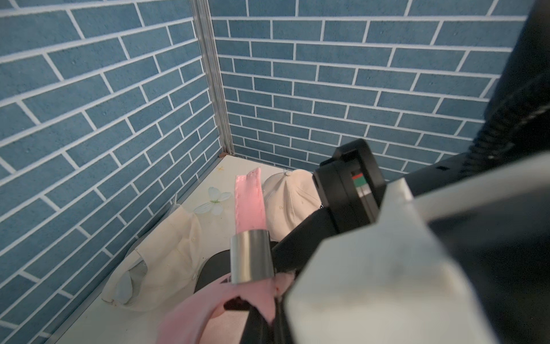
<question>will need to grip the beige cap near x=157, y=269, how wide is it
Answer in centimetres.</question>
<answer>11.7</answer>
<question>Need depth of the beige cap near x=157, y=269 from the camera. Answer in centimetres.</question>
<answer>34.5</answer>
